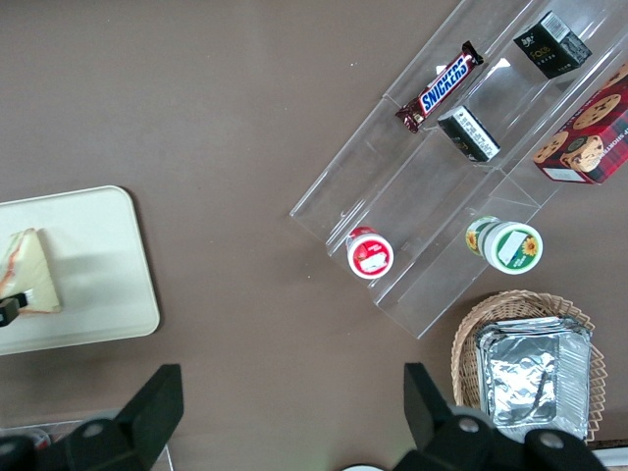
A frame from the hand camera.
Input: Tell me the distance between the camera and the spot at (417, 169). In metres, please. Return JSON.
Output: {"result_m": 0.600}
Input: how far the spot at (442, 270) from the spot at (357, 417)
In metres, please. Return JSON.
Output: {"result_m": 0.301}
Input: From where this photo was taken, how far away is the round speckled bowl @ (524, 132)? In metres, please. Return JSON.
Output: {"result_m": null}
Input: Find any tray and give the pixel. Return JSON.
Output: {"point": [109, 276]}
